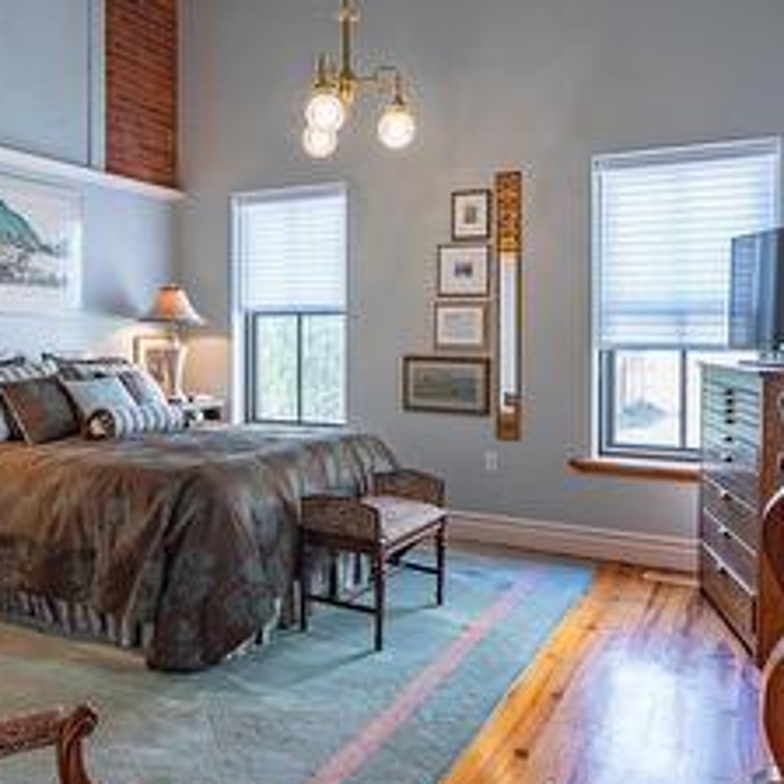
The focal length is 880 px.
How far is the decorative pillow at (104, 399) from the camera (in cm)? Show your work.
Edges: (62, 379), (137, 409)
True span: about 41.3 cm
Apparent span = sqrt((137 - 62)^2 + (409 - 379)^2) = 81 px
Depth = focal length * true span / apparent span = 880 * 41.3 / 81 = 448.7 cm
